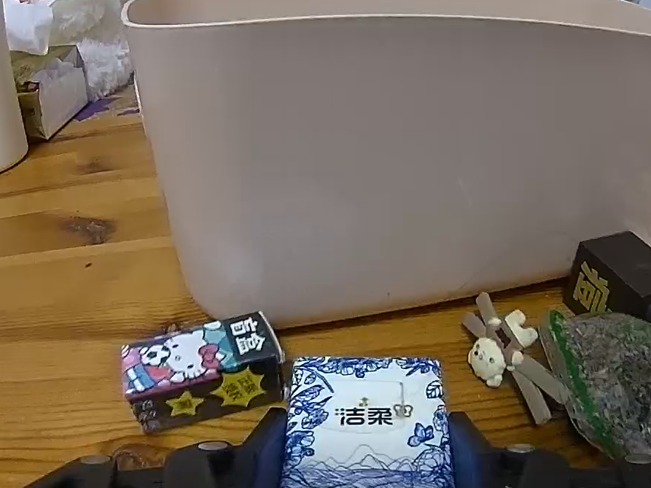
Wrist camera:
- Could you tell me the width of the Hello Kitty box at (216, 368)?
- 1.2 inches
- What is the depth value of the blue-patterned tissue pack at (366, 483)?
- 5.0 inches
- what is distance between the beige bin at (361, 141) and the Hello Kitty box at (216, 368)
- 3.2 inches
